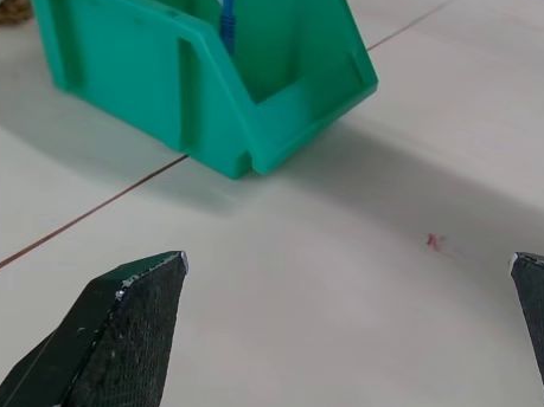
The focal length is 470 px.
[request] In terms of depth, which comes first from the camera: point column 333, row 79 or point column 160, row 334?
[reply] Pretty sure it's point column 160, row 334.
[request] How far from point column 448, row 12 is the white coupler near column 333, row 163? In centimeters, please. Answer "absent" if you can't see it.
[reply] absent
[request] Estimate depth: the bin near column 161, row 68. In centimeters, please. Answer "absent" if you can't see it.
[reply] Roughly 22.2 centimetres.
